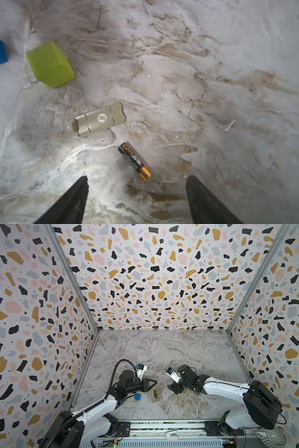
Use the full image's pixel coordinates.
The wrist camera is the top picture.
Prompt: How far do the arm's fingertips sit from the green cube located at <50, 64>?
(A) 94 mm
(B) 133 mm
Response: B

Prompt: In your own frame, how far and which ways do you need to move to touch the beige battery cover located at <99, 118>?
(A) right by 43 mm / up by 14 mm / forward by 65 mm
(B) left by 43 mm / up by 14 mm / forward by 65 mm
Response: B

